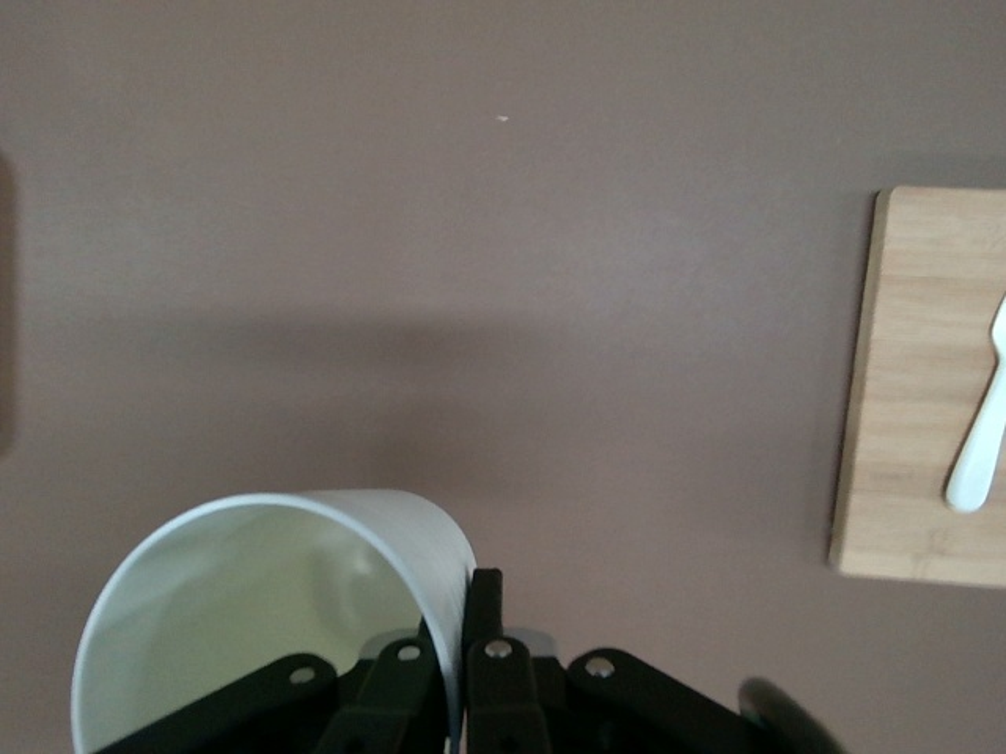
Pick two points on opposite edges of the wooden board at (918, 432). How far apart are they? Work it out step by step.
True span: about 24.0 cm
Opposite edges: (918, 187), (918, 578)
Apparent span = 578 - 187 = 391 px
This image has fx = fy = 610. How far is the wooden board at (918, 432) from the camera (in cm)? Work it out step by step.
Depth = focal length * true span / apparent span = 610 * 24.0 / 391 = 37.4 cm
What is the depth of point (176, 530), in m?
0.14
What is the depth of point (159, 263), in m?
0.39
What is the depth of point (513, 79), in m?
0.36
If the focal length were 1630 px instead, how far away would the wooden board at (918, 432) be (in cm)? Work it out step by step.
Depth = focal length * true span / apparent span = 1630 * 24.0 / 391 = 100.1 cm
